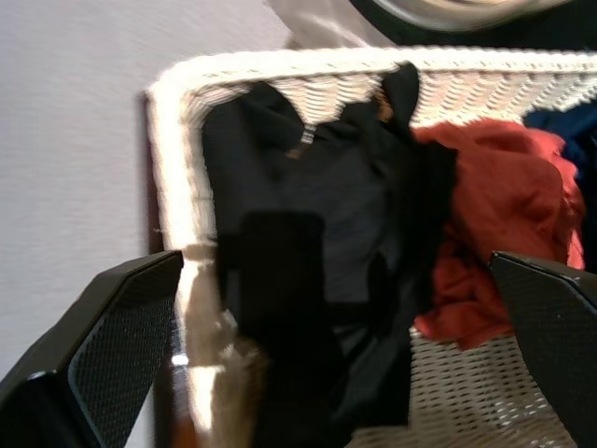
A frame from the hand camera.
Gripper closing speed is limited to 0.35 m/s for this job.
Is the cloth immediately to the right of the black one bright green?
No, it is red.
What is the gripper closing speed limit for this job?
0.35 m/s
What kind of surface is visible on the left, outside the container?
It is a plain, pale grey surface.
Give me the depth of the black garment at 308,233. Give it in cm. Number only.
24.3
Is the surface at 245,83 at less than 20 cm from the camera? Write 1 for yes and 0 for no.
0
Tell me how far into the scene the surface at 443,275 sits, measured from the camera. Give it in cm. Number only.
27.5
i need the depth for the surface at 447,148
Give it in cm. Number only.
27.6
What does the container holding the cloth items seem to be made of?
It seems to be made of a woven, wicker-like material.
